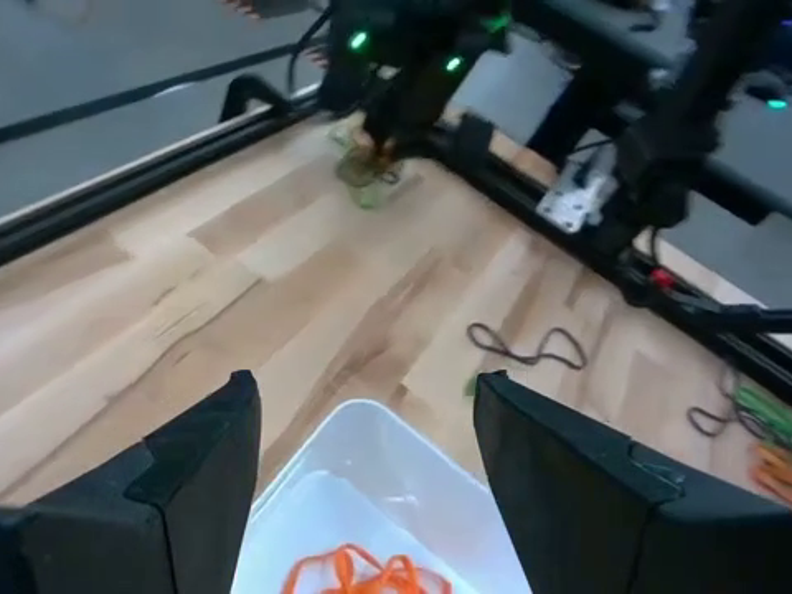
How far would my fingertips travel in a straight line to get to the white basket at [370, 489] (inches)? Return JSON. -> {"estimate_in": 10.3}
